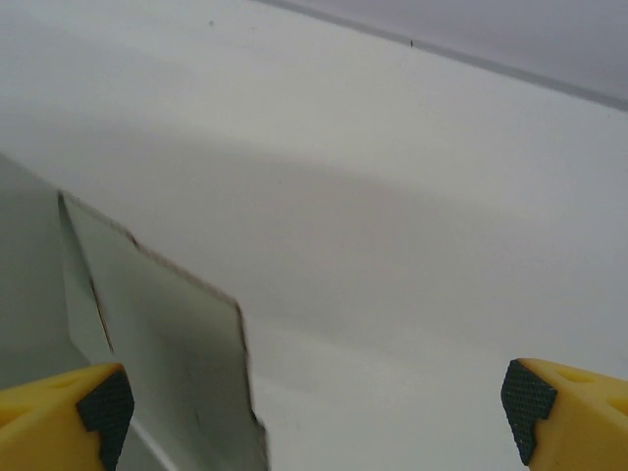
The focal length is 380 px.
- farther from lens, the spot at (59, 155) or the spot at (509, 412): the spot at (59, 155)
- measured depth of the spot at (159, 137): 33 cm
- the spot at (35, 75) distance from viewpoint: 35 cm
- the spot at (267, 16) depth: 40 cm
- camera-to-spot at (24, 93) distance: 34 cm
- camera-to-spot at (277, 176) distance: 32 cm
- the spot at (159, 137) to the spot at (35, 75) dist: 14 cm
